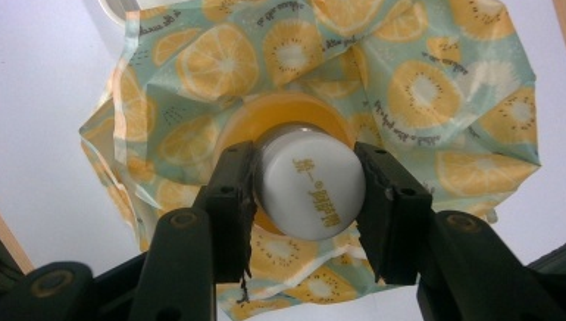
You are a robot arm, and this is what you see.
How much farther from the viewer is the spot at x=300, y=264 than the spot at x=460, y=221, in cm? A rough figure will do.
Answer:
13 cm
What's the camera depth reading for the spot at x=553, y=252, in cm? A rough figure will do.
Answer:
34 cm
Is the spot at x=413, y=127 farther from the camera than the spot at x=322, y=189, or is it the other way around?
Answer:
the spot at x=413, y=127
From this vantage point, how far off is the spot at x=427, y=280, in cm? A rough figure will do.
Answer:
8 cm
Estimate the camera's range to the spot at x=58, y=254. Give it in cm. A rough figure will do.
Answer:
24 cm
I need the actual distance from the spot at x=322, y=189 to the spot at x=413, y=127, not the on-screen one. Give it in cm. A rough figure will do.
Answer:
15 cm
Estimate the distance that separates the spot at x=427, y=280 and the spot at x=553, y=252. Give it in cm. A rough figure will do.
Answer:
36 cm
